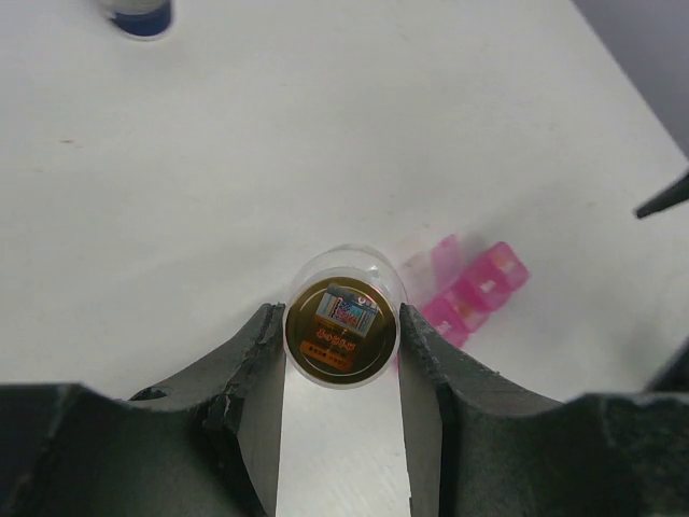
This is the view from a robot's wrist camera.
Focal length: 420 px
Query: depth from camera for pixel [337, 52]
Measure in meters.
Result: Approx. 0.390 meters.
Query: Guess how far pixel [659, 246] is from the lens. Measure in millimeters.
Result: Approx. 457 millimeters.
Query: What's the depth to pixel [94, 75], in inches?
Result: Approx. 12.1 inches.
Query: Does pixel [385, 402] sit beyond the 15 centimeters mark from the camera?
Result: Yes.
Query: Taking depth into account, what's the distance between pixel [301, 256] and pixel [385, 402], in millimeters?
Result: Approx. 123 millimeters.
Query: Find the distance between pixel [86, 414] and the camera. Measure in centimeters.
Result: Approx. 3.6 centimeters.
